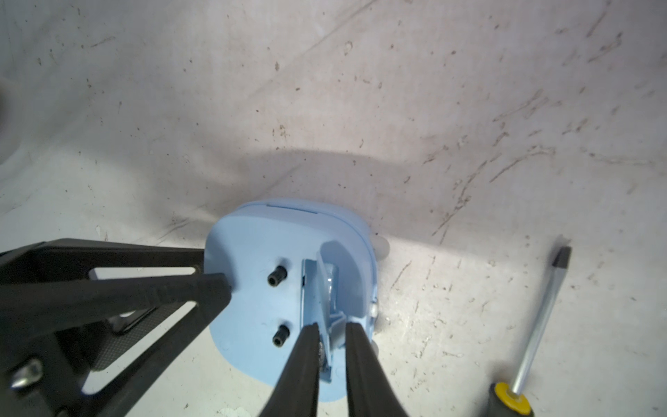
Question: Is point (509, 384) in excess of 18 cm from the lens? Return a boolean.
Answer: False

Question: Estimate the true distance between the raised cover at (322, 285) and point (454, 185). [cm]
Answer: Around 7.8 cm, point to point.

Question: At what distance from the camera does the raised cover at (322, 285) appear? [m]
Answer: That's 0.096 m.

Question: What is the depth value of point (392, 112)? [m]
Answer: The camera is 0.118 m from point (392, 112).

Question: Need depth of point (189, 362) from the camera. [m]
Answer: Roughly 0.206 m.

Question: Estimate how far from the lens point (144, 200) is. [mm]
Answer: Point (144, 200) sits about 187 mm away.

